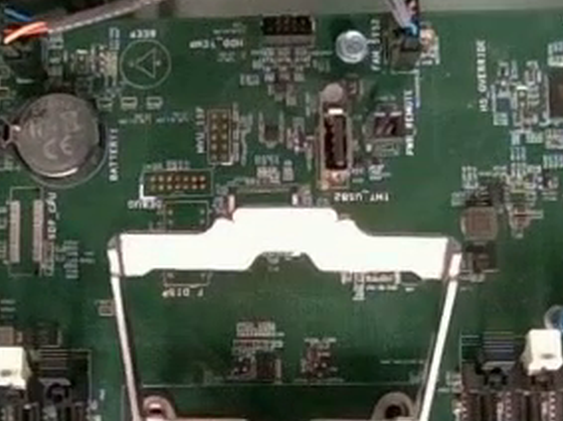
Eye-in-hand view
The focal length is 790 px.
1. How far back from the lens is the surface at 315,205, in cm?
approx. 19.0 cm
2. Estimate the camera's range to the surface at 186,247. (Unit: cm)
approx. 13.7 cm
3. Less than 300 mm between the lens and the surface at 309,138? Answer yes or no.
yes
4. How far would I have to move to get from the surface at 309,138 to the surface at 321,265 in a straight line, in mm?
approx. 60 mm
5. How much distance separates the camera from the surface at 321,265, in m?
approx. 0.140 m
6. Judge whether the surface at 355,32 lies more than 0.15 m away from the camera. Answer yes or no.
yes
